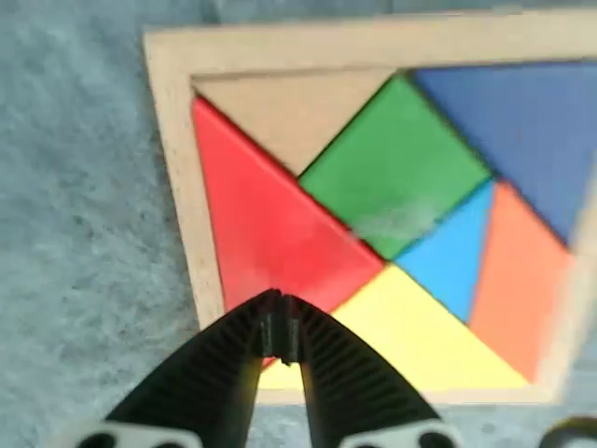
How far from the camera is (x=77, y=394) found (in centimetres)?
16.5

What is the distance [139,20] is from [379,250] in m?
0.09

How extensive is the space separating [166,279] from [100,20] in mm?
78

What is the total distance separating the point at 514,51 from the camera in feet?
0.32

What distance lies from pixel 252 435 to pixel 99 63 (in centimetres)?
14.5

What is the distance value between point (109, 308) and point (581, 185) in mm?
151

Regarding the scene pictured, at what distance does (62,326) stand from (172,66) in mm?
103

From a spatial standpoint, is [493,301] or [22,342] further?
[22,342]

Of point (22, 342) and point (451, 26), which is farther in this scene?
point (22, 342)

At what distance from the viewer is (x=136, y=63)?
0.11m

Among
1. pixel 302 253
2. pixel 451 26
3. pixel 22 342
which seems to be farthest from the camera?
pixel 22 342

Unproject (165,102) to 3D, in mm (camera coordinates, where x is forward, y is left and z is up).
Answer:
(109, 37, 32)

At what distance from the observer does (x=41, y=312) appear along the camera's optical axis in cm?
14.8

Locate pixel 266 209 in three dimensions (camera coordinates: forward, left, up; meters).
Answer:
(0.117, 0.012, 0.004)

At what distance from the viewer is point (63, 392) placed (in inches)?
6.49

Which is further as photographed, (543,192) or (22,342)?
(22,342)

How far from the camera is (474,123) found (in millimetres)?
107

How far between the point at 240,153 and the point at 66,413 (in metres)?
0.14

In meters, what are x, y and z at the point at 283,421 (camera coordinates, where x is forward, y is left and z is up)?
(0.167, 0.010, -0.078)

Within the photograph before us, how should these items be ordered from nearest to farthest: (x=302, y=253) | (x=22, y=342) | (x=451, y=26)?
(x=451, y=26), (x=302, y=253), (x=22, y=342)

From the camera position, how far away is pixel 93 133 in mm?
118

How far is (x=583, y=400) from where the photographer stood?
15.7cm

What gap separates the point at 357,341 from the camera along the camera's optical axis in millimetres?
102
